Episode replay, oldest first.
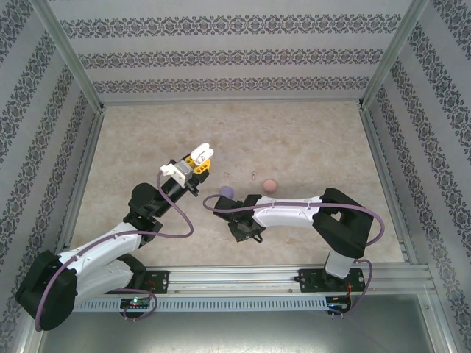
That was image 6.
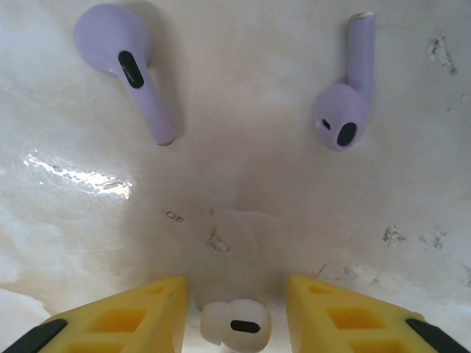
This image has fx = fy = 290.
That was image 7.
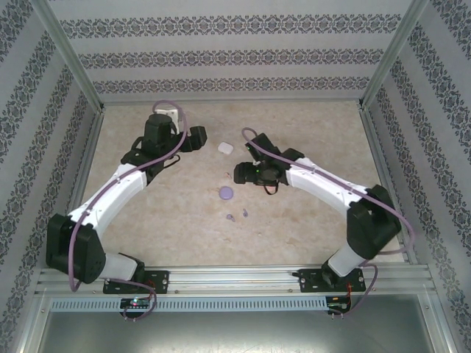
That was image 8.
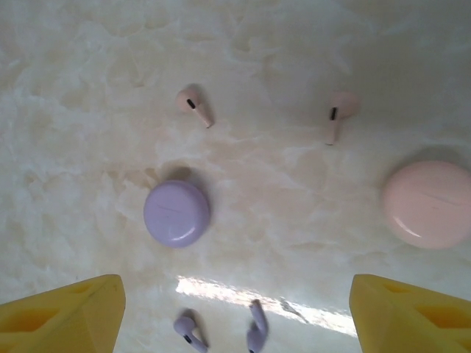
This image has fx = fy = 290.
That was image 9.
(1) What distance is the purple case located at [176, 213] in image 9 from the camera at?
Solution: approximately 20.0 centimeters
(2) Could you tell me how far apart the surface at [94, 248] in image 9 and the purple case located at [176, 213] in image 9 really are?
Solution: approximately 10.3 centimeters
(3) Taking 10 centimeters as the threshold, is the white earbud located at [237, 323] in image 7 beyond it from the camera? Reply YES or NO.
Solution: NO
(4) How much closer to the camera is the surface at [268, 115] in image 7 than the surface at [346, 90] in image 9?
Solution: 10.3 centimeters
